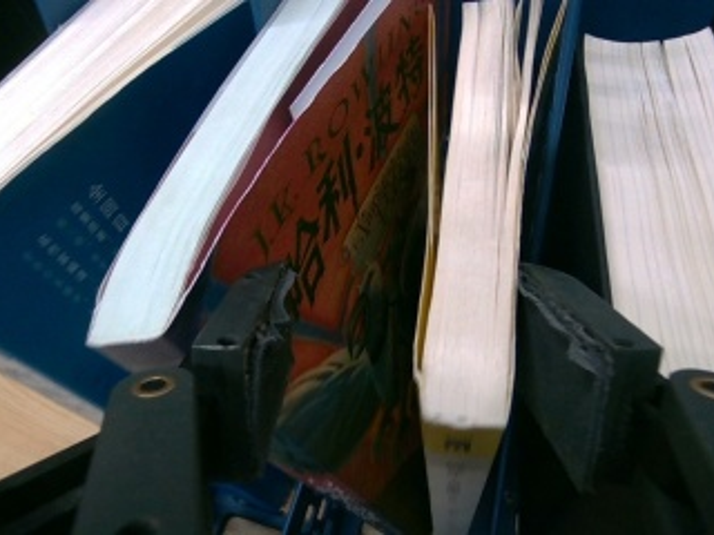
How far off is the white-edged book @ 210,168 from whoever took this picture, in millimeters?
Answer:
roughly 103 millimeters
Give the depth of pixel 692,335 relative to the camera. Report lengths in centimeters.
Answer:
roughly 9.7 centimeters
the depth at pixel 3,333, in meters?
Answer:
roughly 0.121 meters
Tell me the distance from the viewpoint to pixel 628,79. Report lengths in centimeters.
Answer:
roughly 14.9 centimeters
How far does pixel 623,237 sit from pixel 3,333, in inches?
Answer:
roughly 6.1 inches
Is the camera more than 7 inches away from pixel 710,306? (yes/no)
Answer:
no
